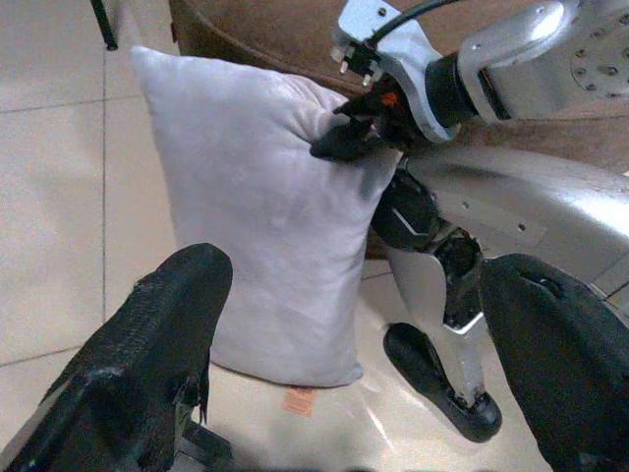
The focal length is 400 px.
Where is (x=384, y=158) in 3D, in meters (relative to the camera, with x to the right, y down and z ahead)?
(0.056, -0.066, 0.347)

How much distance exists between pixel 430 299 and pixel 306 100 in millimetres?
266

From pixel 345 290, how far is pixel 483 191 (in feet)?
0.571

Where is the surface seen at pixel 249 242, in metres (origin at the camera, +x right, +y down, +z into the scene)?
(-0.072, 0.007, 0.409)

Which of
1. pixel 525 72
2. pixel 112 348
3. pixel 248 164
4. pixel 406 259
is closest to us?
pixel 112 348

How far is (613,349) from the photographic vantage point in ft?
0.209

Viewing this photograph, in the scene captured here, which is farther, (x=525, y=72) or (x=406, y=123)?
(x=406, y=123)

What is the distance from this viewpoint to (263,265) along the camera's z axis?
0.419 m

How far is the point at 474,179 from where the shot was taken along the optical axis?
13.25 inches

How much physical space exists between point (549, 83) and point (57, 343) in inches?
26.76

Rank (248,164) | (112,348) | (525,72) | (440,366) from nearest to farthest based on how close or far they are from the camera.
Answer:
(112,348) → (525,72) → (248,164) → (440,366)

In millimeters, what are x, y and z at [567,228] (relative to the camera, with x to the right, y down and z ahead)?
(174, -5, 281)

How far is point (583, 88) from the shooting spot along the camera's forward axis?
22.2cm

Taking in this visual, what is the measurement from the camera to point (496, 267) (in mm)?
92

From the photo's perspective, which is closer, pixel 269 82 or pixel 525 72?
pixel 525 72

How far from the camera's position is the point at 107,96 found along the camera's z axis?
2.838ft

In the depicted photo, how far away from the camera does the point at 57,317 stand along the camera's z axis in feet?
2.009

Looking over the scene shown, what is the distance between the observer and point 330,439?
57.6cm

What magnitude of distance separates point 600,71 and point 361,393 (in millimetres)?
526

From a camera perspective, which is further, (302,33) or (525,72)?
(302,33)

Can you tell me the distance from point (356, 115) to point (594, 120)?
0.271 metres

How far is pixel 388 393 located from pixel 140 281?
60.1 cm

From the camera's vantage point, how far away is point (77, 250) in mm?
675
